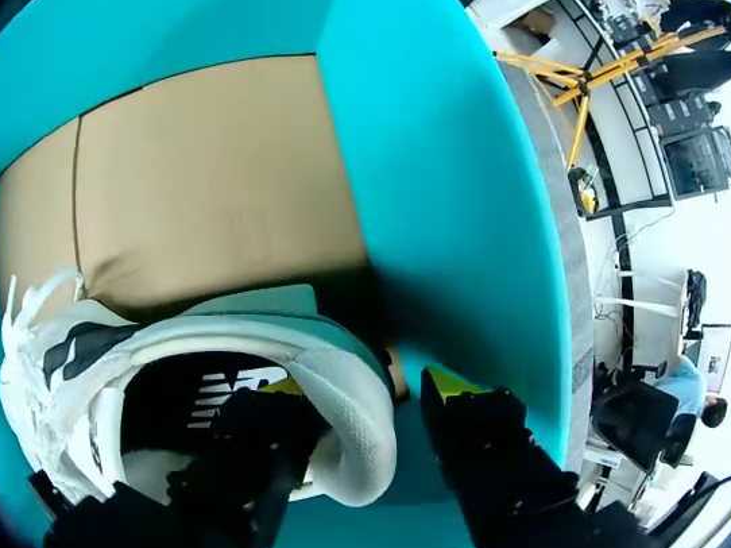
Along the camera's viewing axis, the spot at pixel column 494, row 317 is 9.6 cm out.
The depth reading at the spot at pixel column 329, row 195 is 18.2 cm.
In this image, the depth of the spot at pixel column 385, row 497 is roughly 10.6 cm.
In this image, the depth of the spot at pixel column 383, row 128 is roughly 12.7 cm.
